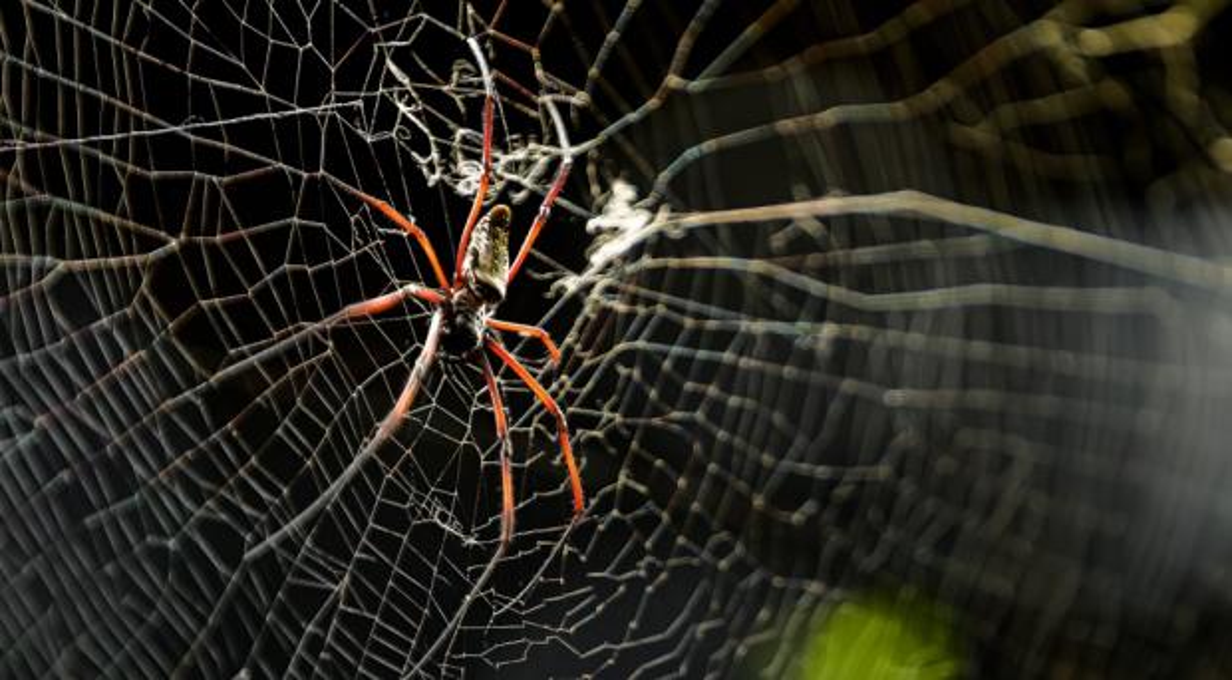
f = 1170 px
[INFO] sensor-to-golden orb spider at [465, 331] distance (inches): 7.7
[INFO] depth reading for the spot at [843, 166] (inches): 9.0
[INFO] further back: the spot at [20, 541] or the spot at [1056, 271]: spot at [1056, 271]
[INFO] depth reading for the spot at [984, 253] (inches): 9.7
